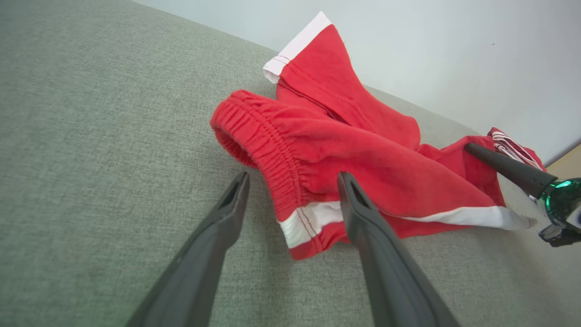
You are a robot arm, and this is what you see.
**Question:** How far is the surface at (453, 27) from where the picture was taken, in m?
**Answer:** 0.530

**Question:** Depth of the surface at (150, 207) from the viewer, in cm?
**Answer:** 11.3

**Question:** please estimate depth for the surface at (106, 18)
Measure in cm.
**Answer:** 20.6

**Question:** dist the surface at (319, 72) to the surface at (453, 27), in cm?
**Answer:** 60.2

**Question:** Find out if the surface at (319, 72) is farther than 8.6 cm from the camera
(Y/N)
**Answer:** Y

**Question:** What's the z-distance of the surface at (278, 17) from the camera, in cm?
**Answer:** 47.7

